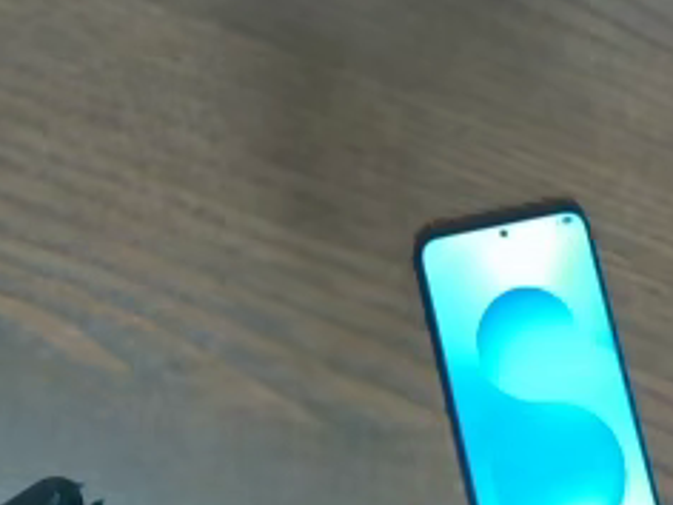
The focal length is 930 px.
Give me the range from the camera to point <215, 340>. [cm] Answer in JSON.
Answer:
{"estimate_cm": 35.8}
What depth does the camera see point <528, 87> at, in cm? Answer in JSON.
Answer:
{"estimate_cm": 39.4}
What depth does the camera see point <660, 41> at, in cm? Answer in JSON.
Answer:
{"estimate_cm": 40.7}
